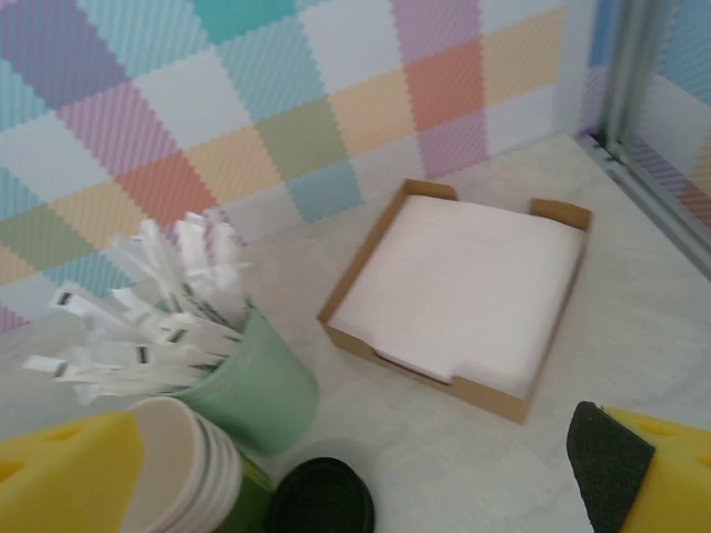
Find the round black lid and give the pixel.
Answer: column 323, row 502
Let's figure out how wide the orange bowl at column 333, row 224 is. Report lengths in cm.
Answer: This image doesn't seem to have an orange bowl in it.
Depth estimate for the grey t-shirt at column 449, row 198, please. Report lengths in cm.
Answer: I can't answer that: there isn't a grey t-shirt in the photo.
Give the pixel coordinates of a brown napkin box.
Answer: column 462, row 294
